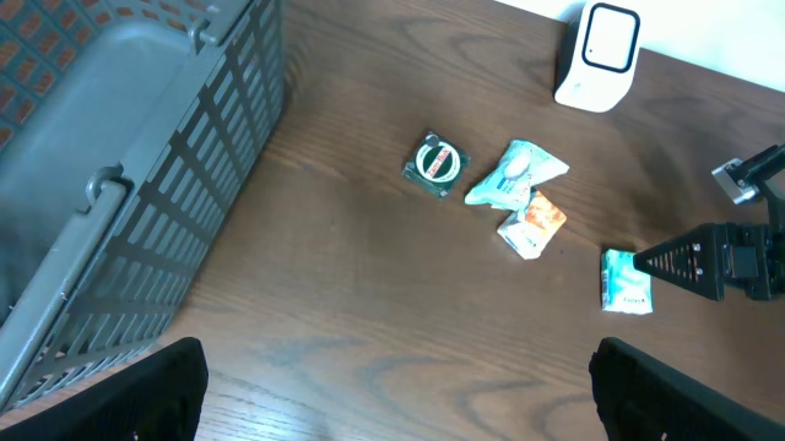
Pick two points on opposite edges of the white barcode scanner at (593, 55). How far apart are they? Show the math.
Actual size ≈ 9.8 cm
Edge pixels: (561, 48), (634, 65)
Apparent size = sqrt((634 - 561)^2 + (65 - 48)^2) = 75 px
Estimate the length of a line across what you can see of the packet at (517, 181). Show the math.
Actual size ≈ 9.7 cm
Edge pixels: (495, 207), (544, 150)
Apparent size = sqrt((544 - 495)^2 + (207 - 150)^2) = 75 px
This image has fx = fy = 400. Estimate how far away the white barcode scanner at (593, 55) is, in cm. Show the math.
Distance = focal length * actual size / apparent size = 400 * 9.8 / 75 = 52.3 cm
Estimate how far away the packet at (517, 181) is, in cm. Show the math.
Distance = focal length * actual size / apparent size = 400 * 9.7 / 75 = 51.7 cm
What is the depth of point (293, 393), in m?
0.429
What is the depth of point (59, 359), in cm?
22.0
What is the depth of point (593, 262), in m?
0.518
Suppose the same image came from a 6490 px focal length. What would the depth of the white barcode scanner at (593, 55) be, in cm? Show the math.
Distance = focal length * actual size / apparent size = 6490 * 9.8 / 75 = 848.0 cm
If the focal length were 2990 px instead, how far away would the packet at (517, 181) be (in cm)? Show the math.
Distance = focal length * actual size / apparent size = 2990 * 9.7 / 75 = 386.7 cm
